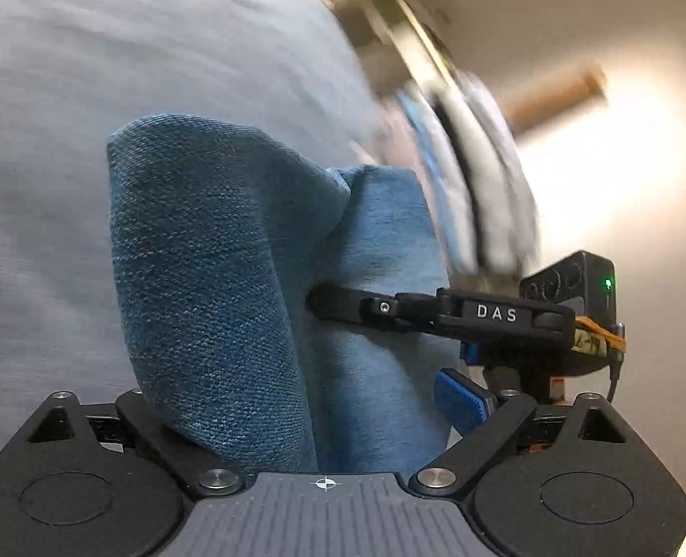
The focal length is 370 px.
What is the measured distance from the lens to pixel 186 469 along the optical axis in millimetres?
62

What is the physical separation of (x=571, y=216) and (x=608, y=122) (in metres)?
0.507

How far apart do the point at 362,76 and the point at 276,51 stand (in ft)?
1.316

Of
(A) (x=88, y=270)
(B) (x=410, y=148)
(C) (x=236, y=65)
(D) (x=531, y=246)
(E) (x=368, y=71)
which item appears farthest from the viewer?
(E) (x=368, y=71)

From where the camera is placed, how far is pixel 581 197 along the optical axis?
1.406 meters

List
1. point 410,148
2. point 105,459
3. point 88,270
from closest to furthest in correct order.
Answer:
point 105,459, point 88,270, point 410,148

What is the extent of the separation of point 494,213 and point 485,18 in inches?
65.15

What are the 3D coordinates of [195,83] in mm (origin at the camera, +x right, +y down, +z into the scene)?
(-146, -198, 313)

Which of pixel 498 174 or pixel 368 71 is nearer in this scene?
pixel 498 174

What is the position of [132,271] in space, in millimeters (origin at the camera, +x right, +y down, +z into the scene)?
(-43, -2, 67)

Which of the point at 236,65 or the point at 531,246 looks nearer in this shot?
the point at 236,65

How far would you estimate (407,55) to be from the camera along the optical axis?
1.251m

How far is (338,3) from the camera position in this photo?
87.8cm

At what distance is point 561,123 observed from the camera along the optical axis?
1.405m

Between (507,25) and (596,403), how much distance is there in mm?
2031

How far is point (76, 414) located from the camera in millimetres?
72

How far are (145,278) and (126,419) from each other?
39 mm

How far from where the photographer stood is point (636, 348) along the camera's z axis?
1.288 metres

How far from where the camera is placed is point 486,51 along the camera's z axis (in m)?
1.492

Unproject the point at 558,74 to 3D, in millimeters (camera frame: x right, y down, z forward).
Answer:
(1035, -971, 1338)

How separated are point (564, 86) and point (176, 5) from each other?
1.637 m

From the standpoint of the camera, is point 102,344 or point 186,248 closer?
point 186,248

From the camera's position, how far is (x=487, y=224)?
1.689 feet
